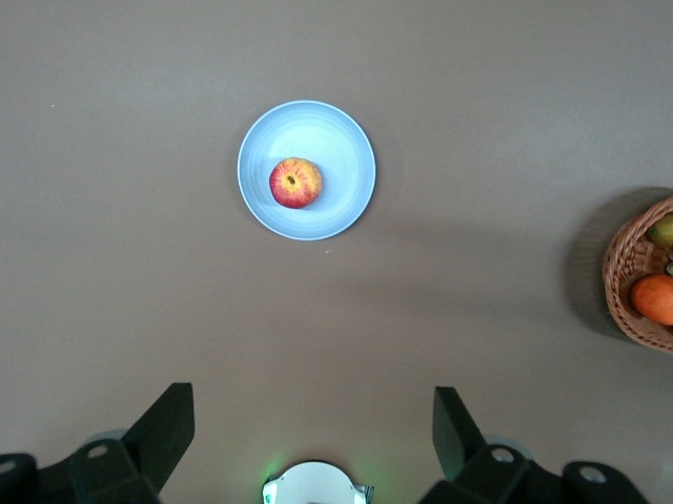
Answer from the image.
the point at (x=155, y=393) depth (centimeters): 70.0
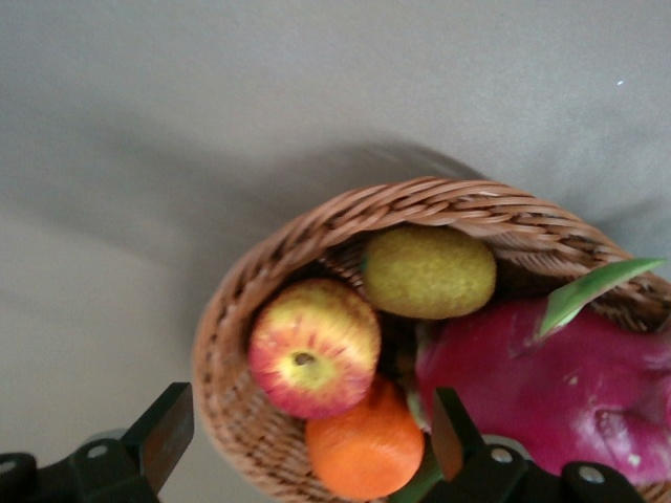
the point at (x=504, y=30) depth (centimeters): 20.3
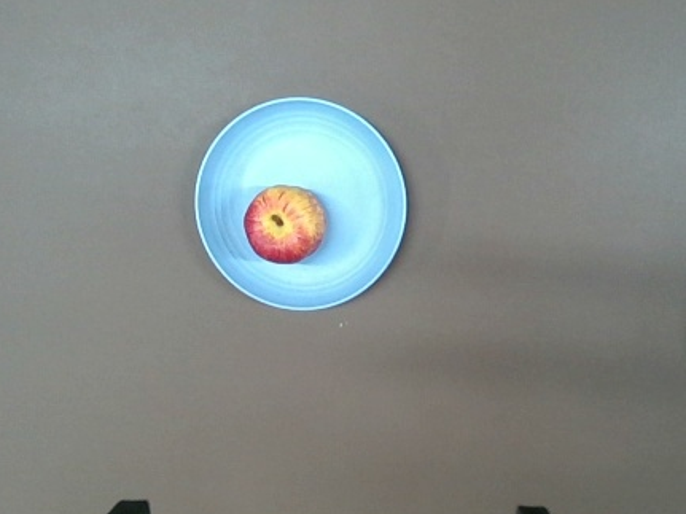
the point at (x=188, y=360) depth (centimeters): 64.0
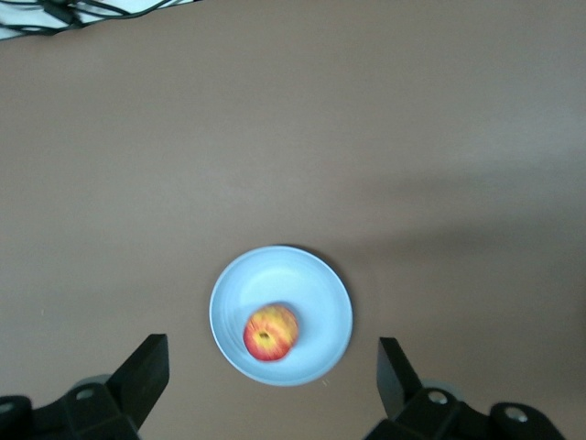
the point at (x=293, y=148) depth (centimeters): 49.2
